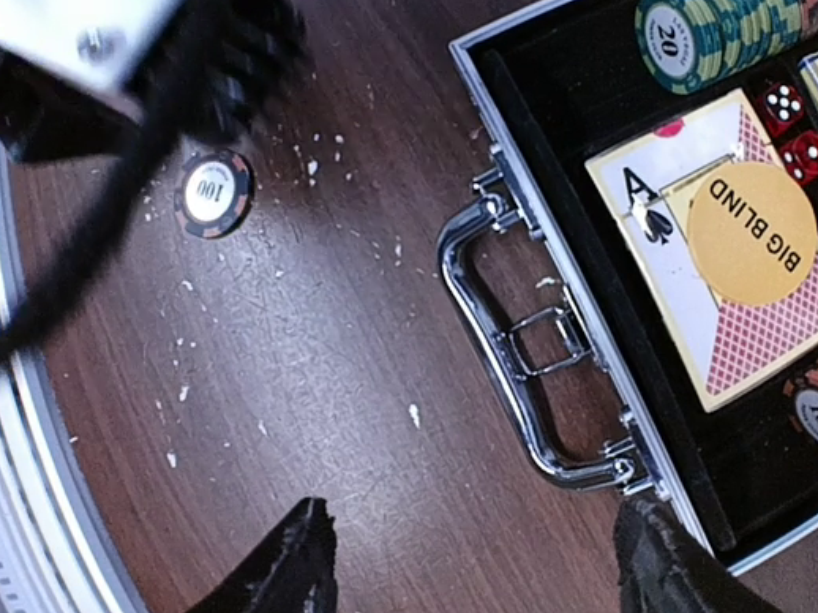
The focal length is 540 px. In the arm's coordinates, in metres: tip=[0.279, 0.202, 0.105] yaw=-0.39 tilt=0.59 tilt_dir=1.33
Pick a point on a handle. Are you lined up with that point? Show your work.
Handle: at (488, 214)
Where the gripper would land: (502, 433)
Gap right in the picture ≈ -0.001 m
Gap up in the picture ≈ 0.074 m
Picture right, in the arm's axes = (cos(yaw), sin(yaw)) = (cos(-0.39), sin(-0.39)) = (0.925, -0.380)
Picture up, in the arm's axes = (-sin(yaw), cos(yaw)) = (0.380, 0.925)
Move = gap right * picture right + gap up * picture up = -0.001 * (0.925, -0.380) + 0.074 * (0.380, 0.925) = (0.027, 0.069) m
New position = tip + move = (0.279, 0.202) + (0.027, 0.069) = (0.306, 0.271) m
Length of the move = sqrt(0.027^2 + 0.069^2) = 0.074 m
Lined up (within 0.02 m)? 0.074 >= 0.02, so no
